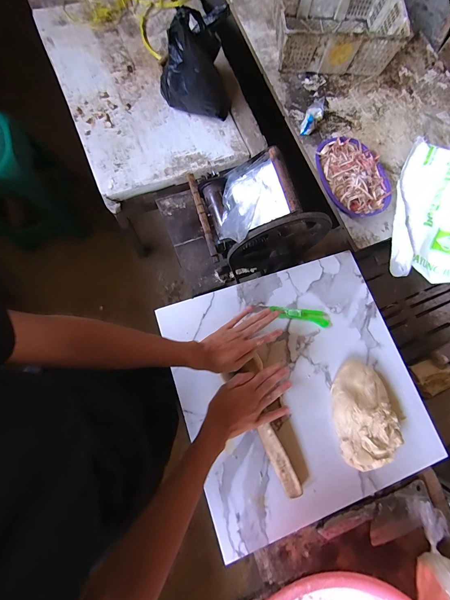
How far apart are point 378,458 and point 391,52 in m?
1.388

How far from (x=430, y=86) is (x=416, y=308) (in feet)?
3.059

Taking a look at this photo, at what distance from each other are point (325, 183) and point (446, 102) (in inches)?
27.85

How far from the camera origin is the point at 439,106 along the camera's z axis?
1077 millimetres

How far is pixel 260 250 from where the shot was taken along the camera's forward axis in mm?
694

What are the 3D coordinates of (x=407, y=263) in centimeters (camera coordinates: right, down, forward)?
(57.7, -11.4, 86.2)

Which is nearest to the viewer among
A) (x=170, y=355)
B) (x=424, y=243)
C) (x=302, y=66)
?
(x=170, y=355)

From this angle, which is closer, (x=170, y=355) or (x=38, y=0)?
(x=170, y=355)

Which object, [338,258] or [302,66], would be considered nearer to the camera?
[338,258]

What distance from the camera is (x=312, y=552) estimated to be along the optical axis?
0.556m

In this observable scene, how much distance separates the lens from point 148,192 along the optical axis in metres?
1.016

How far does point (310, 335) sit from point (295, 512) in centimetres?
34.6

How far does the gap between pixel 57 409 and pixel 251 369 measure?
1.129 feet

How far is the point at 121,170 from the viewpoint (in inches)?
38.51

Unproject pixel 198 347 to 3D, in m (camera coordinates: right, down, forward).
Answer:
(-0.047, 0.089, 0.546)

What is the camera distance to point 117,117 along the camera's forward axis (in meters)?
1.032

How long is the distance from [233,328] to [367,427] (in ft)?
1.084

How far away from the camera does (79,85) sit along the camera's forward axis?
3.412 ft

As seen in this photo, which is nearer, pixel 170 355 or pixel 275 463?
pixel 170 355

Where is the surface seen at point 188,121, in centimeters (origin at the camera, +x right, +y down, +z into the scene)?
(-13.0, -65.8, 103.9)

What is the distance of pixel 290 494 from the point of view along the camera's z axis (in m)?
0.555

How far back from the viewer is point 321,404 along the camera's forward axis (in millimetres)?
605

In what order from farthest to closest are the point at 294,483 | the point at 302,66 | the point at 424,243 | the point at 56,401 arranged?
the point at 302,66, the point at 424,243, the point at 294,483, the point at 56,401
